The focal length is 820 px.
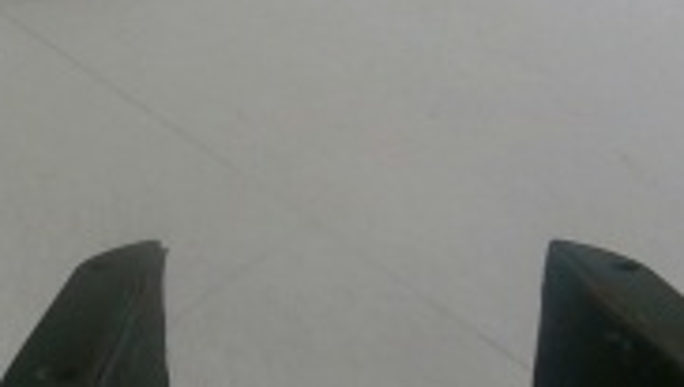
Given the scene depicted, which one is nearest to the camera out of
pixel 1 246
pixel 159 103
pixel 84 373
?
pixel 84 373

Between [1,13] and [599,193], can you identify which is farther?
[1,13]

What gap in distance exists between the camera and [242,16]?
27.0 centimetres

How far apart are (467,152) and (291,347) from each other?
8.7 centimetres

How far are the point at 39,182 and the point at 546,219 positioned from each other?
0.423 feet

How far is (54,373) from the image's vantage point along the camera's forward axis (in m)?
0.07

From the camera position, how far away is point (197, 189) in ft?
0.67

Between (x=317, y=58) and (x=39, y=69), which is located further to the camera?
(x=317, y=58)

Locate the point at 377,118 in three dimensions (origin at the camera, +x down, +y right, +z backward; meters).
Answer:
(-0.021, 0.010, -0.238)

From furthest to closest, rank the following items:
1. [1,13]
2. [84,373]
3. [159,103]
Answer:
[1,13]
[159,103]
[84,373]

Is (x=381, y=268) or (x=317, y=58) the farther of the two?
(x=317, y=58)

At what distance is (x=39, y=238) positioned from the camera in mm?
185

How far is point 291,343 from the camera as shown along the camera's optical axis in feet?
0.57

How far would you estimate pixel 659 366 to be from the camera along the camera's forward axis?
0.08 metres

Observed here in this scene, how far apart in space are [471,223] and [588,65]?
0.09m

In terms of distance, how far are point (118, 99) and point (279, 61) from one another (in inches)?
2.04

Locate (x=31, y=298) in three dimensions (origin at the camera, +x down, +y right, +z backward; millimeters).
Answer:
(23, -67, -171)

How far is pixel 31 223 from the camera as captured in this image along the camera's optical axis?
0.619ft

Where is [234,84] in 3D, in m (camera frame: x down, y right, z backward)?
(-0.032, -0.032, -0.241)

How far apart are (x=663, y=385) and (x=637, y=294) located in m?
0.01

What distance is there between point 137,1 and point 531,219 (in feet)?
0.48

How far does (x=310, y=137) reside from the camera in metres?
0.23

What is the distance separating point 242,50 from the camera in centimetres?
25.5
